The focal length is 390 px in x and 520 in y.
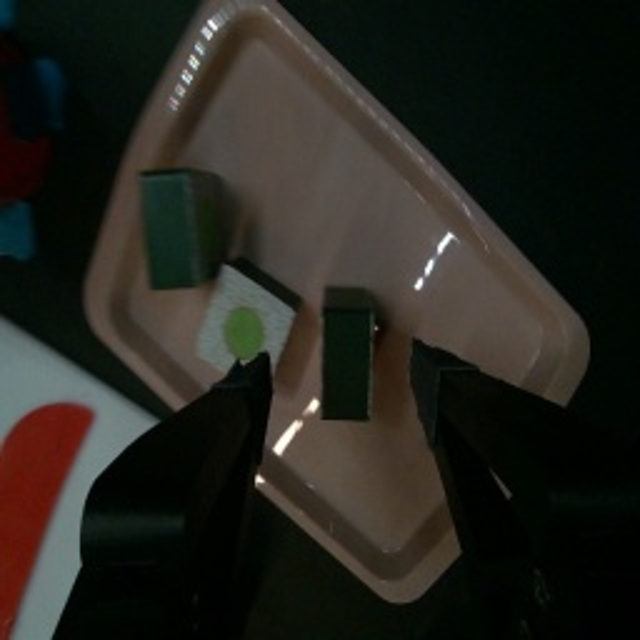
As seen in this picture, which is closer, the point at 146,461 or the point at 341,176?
the point at 146,461

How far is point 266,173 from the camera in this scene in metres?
0.223

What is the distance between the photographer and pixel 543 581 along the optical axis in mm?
73

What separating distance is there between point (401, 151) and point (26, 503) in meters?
0.297

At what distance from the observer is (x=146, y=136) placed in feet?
0.716

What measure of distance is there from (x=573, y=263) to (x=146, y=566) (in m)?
0.226

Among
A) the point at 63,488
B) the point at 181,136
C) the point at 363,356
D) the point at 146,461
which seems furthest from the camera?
the point at 63,488

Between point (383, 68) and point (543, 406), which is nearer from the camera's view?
point (543, 406)

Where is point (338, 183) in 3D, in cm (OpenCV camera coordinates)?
(0.9, -5.7, 21.8)

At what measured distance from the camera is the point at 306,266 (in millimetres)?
227

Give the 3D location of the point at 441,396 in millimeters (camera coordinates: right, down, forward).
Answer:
(35, 17, 116)

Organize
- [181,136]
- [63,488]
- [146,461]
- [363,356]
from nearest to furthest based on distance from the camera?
1. [146,461]
2. [363,356]
3. [181,136]
4. [63,488]

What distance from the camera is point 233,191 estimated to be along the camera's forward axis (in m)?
0.226

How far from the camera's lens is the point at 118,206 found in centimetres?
22.7

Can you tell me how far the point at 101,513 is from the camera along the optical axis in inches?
2.77

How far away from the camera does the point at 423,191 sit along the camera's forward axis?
0.211m

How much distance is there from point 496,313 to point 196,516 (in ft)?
0.619

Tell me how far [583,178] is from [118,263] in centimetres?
26.2

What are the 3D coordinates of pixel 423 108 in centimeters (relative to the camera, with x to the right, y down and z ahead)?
(5.4, -8.5, 20.7)

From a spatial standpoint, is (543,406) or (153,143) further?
(153,143)

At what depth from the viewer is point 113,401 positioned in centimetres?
24.6

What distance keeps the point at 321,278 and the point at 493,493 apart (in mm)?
138

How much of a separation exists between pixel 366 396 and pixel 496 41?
151 millimetres
